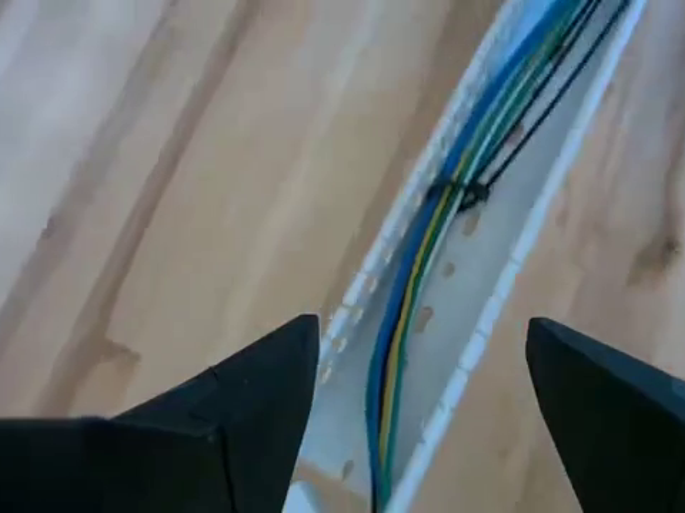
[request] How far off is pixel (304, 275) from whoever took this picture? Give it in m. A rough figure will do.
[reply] 0.23
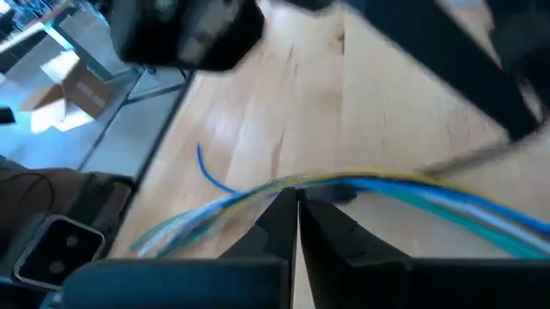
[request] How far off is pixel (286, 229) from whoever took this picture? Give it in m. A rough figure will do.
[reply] 0.07
